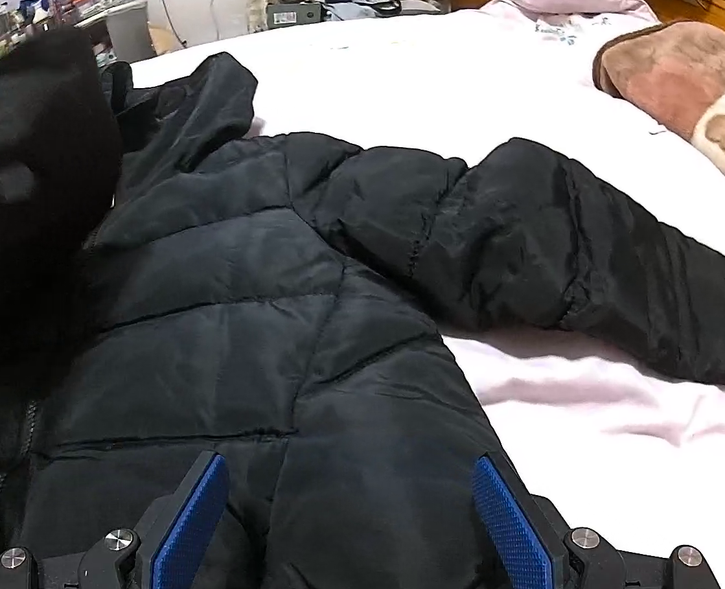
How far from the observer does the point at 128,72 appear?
0.389 m

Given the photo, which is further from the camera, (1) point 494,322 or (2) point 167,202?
(2) point 167,202

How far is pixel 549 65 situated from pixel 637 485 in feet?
2.306

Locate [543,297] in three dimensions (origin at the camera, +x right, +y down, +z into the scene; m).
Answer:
(0.088, -0.001, 0.181)

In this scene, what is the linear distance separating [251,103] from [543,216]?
0.919 feet

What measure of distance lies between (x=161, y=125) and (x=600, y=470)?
0.432 m

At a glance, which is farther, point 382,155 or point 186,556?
point 382,155

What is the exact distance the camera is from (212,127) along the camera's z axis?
0.311 metres

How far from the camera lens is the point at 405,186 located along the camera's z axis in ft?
0.805

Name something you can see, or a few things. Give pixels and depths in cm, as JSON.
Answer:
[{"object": "pink bedsheet", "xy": [578, 400], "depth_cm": 17.5}]

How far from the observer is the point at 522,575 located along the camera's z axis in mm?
67

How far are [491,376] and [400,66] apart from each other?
1.610 feet

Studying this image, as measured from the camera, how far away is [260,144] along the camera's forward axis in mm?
307

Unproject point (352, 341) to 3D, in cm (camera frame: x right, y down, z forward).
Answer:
(-0.4, 2.1, 17.5)

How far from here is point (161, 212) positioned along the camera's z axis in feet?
0.854

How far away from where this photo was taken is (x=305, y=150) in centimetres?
29.4

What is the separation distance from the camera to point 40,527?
10.6 cm

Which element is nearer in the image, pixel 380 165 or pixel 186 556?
pixel 186 556
